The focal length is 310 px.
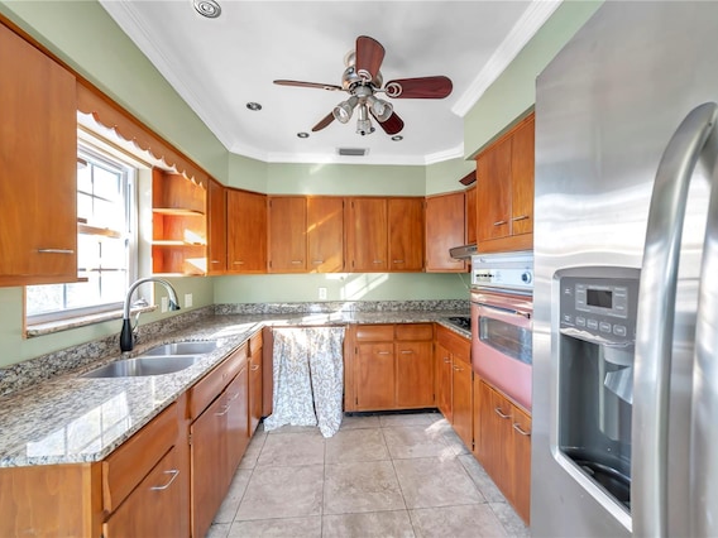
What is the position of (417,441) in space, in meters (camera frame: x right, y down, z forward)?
(0.47, 1.38, 2.44)

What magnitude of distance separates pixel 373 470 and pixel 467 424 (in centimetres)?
73

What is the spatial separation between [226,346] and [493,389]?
161cm

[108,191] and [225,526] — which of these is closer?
[225,526]

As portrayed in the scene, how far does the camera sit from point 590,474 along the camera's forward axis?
0.65 m

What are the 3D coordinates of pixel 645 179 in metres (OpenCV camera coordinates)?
(0.47, -0.15, 0.50)

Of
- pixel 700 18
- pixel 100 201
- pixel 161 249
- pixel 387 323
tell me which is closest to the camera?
pixel 700 18

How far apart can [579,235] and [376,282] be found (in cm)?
287

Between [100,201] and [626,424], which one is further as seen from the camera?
[100,201]

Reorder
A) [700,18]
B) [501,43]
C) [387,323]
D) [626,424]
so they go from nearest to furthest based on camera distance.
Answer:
[700,18]
[626,424]
[501,43]
[387,323]

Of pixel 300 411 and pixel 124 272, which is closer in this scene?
pixel 124 272

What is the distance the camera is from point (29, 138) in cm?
103

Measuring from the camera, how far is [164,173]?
94.5 inches

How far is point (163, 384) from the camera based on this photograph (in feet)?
4.20

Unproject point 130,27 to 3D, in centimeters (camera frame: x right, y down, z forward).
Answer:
(-110, -117, 151)

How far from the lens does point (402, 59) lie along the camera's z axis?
5.96 ft

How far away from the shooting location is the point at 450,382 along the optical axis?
98.5 inches

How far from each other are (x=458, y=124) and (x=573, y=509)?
8.60 ft

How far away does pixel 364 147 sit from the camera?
3.06m

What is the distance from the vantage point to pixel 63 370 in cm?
144

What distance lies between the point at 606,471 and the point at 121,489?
128 cm

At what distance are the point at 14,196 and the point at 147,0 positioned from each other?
1.10m

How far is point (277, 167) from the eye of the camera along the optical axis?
325cm
